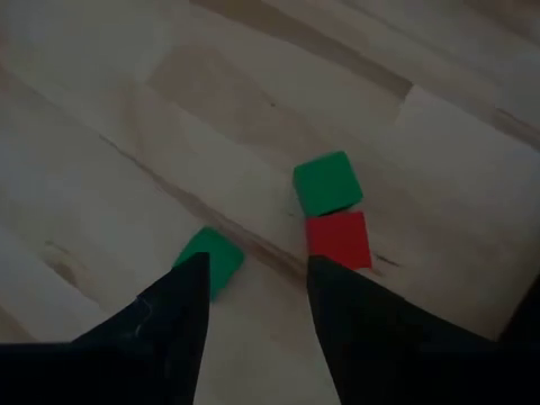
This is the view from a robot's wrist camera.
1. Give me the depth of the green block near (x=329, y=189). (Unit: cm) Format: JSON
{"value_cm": 20}
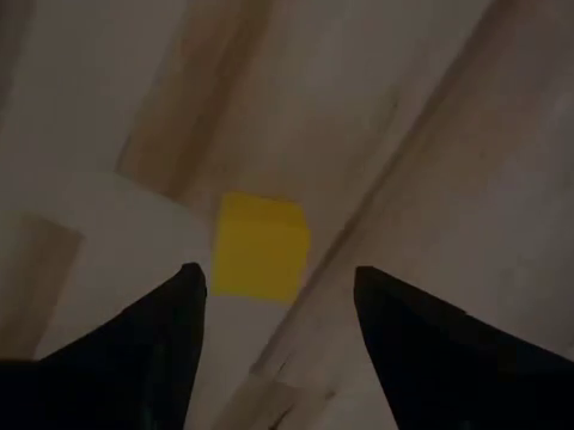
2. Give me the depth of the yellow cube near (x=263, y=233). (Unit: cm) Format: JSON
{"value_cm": 13}
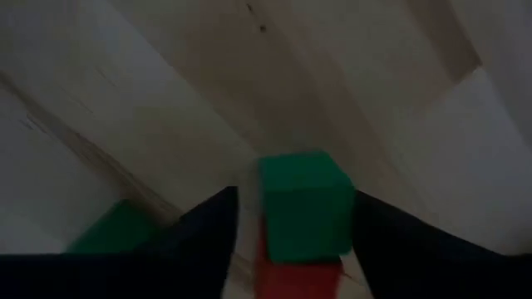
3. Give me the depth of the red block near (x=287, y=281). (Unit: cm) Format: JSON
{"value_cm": 10}
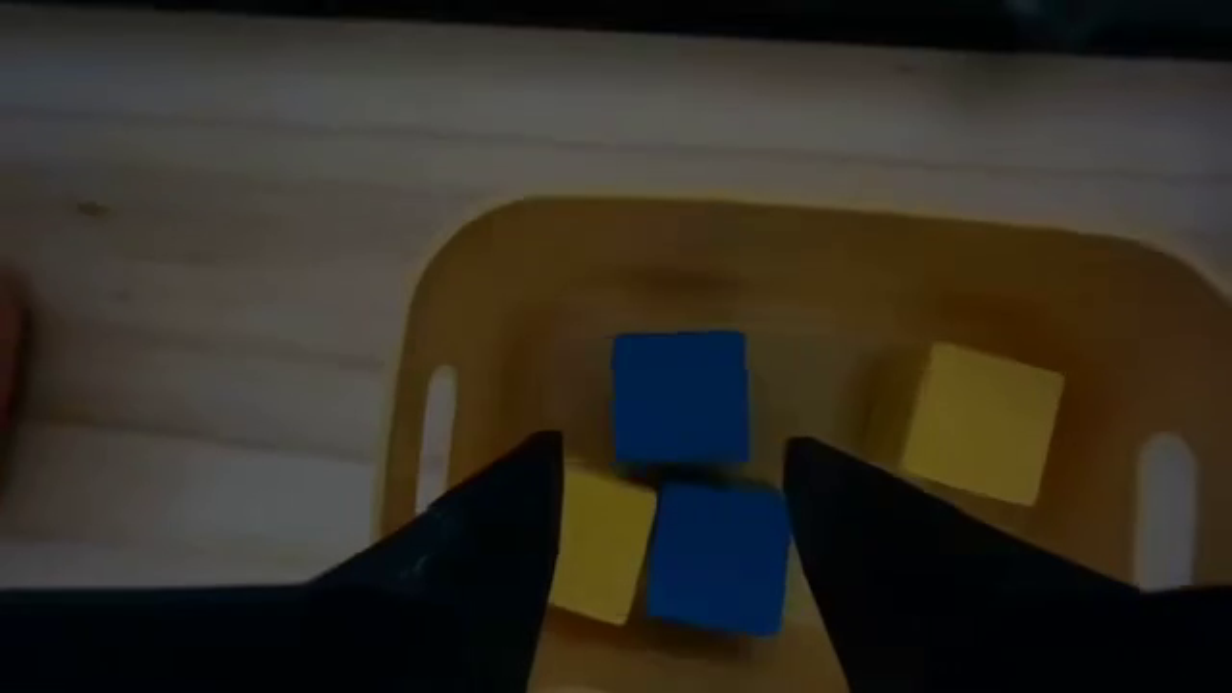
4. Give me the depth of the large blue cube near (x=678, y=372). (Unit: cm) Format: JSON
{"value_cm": 14}
